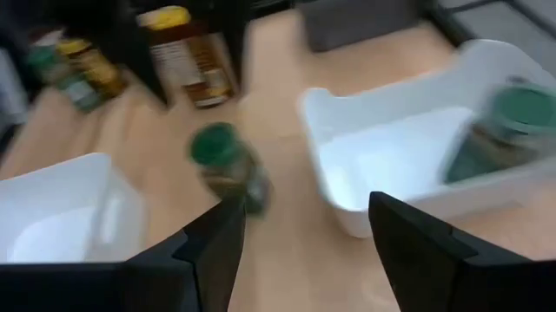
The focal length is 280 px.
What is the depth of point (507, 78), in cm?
25.8
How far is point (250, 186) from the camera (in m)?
0.257
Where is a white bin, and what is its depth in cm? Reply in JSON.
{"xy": [385, 133], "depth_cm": 32.3}
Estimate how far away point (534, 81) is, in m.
0.236
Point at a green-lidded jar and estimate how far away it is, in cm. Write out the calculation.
Position in the image: (232, 170)
Endpoints: (209, 187), (254, 154)
Size in the image = √((254 - 209)² + (187 - 154)²) = 56 px
Actual size ≈ 4.9 cm
Distance = focal length · actual size / size in the image = 280 · 4.9 / 56 = 24.5 cm
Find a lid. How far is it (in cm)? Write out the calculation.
Position in the image: (215, 146)
Endpoints: (191, 144), (239, 144)
Size in the image = 239 - 191 = 48 px
Actual size ≈ 4.0 cm
Distance = focal length · actual size / size in the image = 280 · 4.0 / 48 = 23.3 cm
